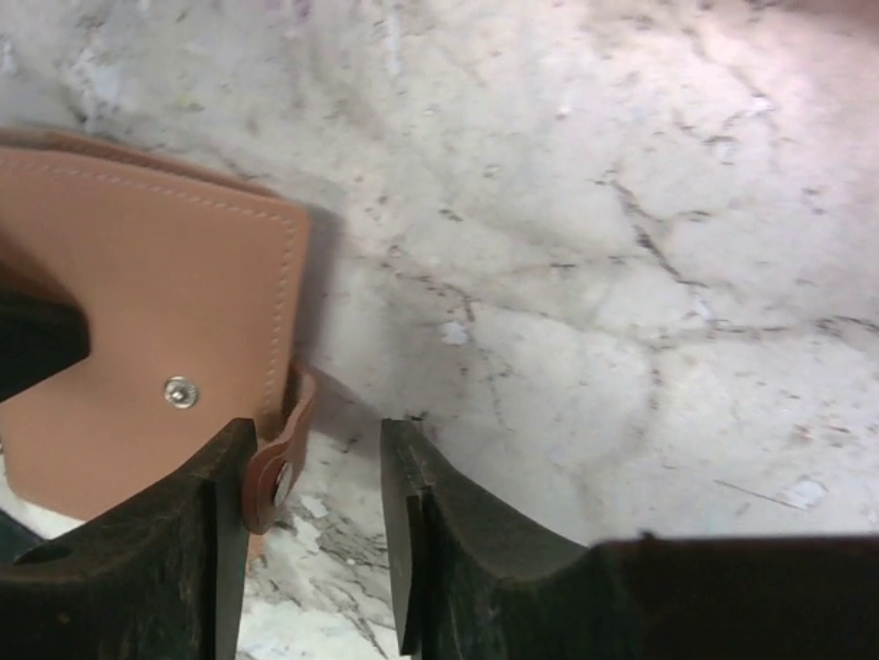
How close are the fingertips to the card holder at (115, 231), distance-wise (centimeters)? Format: JSON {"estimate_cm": 6.4}
how far left or right do the fingers have to go to be in line with the metal snap at (179, 388)
(in centimeters) Format: JSON Count right as positive. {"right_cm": -3.5}
How far ahead along the tool axis is the metal snap at (179, 388) from the TCP (centimeters)? Format: JSON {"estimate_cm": 1.2}
